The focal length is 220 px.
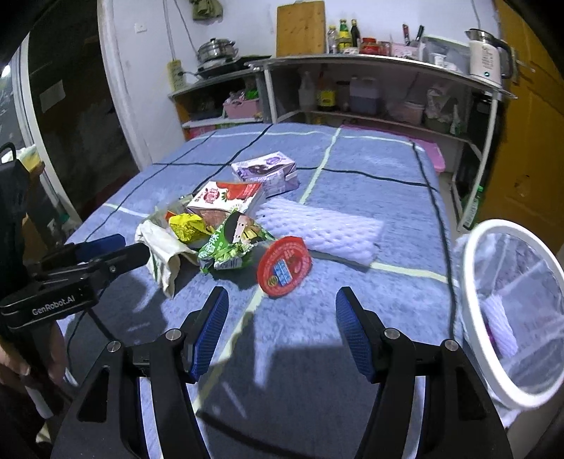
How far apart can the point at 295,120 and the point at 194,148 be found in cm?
87.8

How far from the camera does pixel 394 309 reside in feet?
0.459

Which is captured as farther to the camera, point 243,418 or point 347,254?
point 347,254

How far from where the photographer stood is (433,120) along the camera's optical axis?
76.9 cm

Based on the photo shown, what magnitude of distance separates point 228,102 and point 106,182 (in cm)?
207.3

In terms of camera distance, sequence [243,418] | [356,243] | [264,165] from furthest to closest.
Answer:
[264,165] > [356,243] > [243,418]

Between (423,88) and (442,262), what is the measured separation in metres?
1.232

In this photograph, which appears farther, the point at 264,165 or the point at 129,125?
the point at 129,125

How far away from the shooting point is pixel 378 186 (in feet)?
0.831

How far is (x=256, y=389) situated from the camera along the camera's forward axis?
0.114 m

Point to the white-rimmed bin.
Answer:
[510,311]

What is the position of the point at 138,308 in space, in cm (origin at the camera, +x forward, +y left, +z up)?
(16.6, 13.6, -6.8)

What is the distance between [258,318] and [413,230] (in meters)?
0.170

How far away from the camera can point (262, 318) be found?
15.3 cm

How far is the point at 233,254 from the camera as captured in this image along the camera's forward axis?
14.1cm

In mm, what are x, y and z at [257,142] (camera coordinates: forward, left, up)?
(421, 48, 198)

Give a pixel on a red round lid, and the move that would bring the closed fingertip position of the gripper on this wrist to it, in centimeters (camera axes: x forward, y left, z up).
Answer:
[283,265], offset (2.6, -0.1, 1.7)

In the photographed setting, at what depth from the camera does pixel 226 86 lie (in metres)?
1.065

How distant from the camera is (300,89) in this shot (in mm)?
1007
